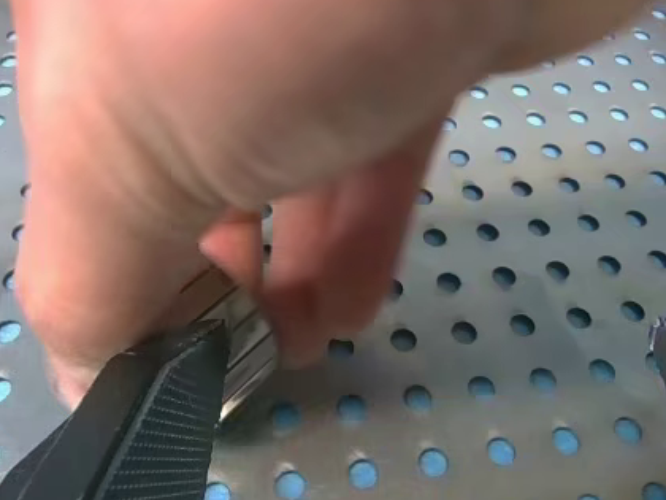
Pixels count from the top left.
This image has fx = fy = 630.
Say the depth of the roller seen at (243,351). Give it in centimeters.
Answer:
11.6
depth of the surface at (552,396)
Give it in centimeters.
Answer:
14.8
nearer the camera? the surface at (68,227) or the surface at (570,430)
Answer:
surface at (68,227)
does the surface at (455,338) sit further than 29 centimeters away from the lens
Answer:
No.
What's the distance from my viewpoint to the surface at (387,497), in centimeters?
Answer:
13.1
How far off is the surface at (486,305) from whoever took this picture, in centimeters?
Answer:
16.4
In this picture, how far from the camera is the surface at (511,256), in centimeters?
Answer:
17.5
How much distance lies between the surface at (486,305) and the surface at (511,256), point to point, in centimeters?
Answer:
2.0
